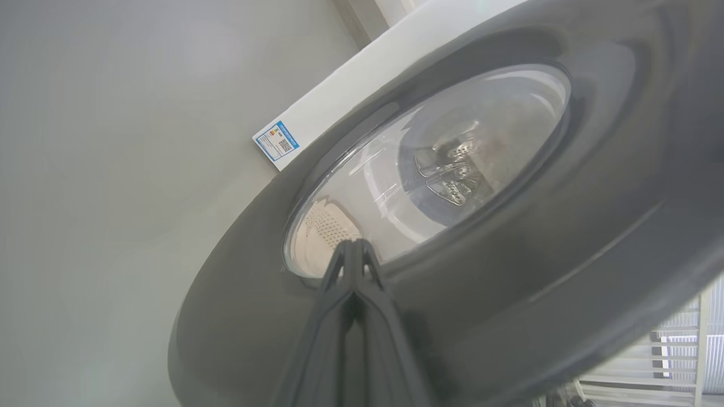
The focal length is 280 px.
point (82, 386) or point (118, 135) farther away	Point (118, 135)
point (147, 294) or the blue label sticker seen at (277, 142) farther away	The blue label sticker seen at (277, 142)
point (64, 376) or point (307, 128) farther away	Point (307, 128)
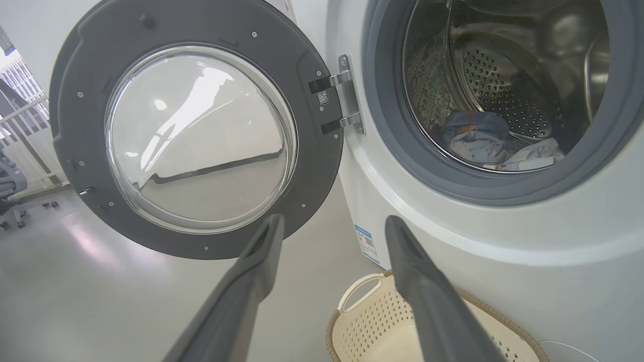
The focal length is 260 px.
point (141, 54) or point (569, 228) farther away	Point (141, 54)
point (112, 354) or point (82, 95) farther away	Point (112, 354)
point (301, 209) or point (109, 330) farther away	Point (109, 330)
